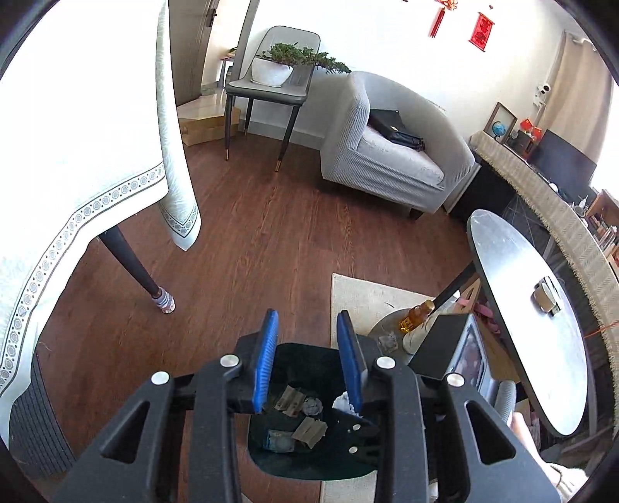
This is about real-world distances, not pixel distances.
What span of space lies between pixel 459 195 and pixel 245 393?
181.2cm

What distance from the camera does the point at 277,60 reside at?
83.2 centimetres

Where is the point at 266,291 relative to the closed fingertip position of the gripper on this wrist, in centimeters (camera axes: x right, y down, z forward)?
(-12.8, 7.7, 60.9)

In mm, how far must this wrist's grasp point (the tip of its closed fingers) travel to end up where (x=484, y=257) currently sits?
264

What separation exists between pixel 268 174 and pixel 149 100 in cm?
103.5

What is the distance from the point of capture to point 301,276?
0.817 m

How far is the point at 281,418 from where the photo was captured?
1.610 feet

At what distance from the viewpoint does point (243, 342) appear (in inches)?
3.65

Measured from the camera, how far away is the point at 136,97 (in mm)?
163

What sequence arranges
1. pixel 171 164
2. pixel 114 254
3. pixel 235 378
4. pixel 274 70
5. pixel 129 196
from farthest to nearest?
pixel 274 70 → pixel 114 254 → pixel 171 164 → pixel 129 196 → pixel 235 378

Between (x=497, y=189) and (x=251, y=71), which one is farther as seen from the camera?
(x=497, y=189)

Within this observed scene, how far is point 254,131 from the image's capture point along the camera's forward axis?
1.487 meters

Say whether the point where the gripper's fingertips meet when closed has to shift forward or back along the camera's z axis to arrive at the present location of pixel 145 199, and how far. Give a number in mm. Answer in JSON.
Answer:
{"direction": "forward", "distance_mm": 115}

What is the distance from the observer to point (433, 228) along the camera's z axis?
1.326 meters

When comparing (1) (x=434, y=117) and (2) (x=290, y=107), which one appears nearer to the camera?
(1) (x=434, y=117)

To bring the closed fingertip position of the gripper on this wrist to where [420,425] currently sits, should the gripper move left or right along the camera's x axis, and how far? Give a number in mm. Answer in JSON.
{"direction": "right", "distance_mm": 31}

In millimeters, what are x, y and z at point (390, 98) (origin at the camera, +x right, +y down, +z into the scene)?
(503, -955, 1147)

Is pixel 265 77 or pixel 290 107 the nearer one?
pixel 265 77

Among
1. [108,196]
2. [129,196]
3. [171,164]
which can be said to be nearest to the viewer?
[108,196]

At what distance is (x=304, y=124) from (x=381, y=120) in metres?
0.558

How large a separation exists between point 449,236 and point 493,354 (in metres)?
1.226

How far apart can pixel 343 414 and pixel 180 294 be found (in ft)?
2.026

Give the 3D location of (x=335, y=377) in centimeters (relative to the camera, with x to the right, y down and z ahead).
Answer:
(6.1, 26.5, 47.0)

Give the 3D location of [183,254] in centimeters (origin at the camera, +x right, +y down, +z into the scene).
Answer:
(-42.4, -0.8, 73.6)

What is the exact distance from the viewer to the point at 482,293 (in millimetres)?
352

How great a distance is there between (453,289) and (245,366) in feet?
1.954

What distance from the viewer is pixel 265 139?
1492mm
